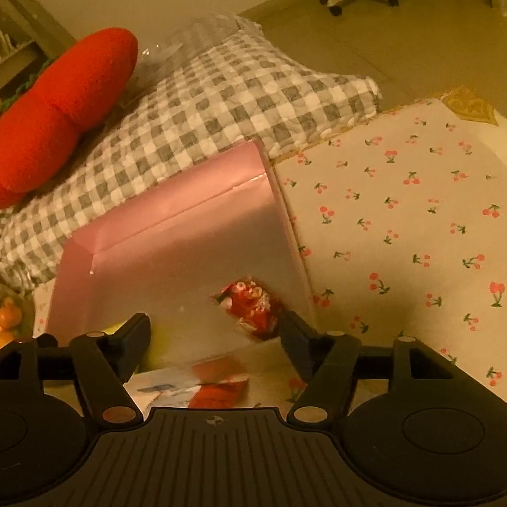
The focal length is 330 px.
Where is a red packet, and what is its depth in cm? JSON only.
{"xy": [247, 300], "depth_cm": 20.9}
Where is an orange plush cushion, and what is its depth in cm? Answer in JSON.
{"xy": [84, 83], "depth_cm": 35.8}
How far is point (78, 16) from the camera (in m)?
1.619
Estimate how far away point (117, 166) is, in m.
0.376
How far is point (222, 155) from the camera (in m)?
0.314
